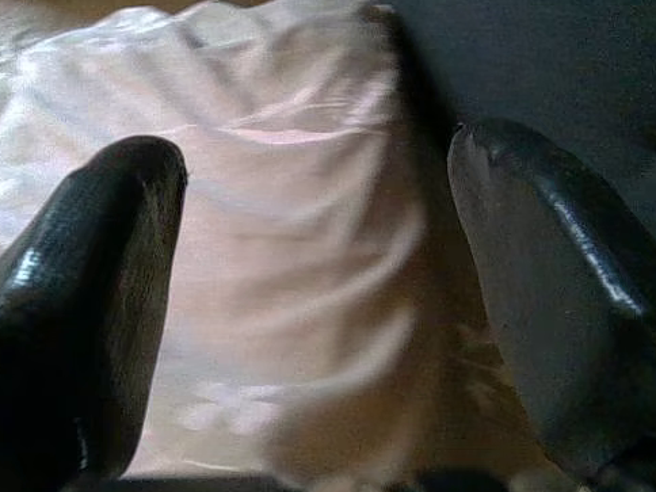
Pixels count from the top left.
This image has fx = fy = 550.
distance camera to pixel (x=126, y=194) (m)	0.07
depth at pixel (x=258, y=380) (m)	0.26
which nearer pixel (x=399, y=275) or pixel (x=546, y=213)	pixel (x=546, y=213)
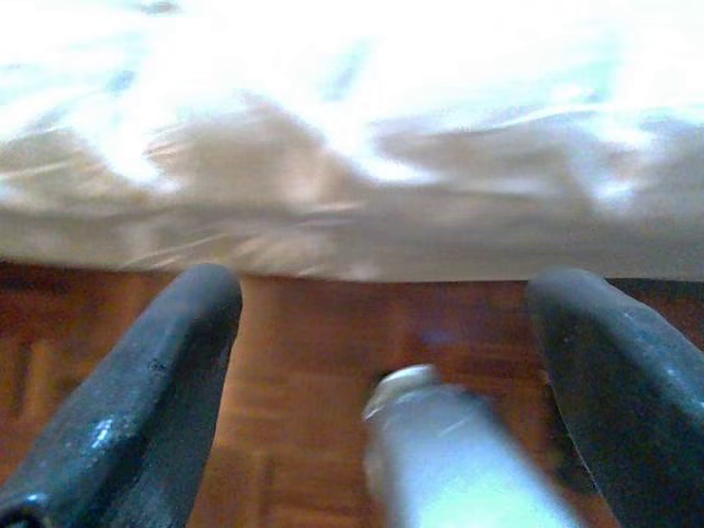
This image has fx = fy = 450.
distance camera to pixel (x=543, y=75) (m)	0.23
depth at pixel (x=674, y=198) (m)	0.24
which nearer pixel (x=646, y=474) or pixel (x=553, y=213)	pixel (x=646, y=474)
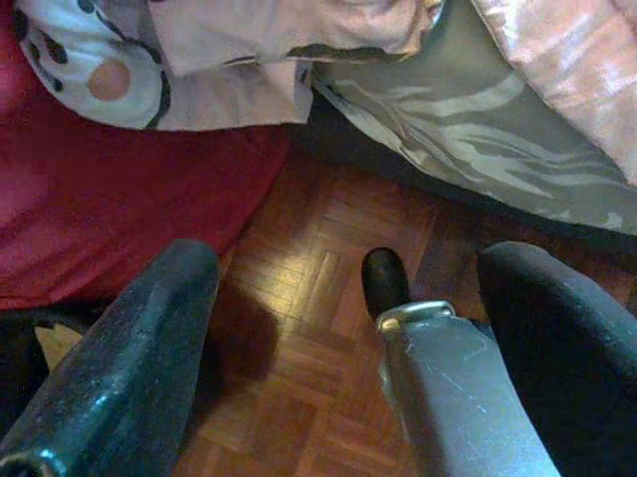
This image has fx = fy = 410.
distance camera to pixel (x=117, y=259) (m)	0.43
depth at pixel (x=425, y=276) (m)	0.65
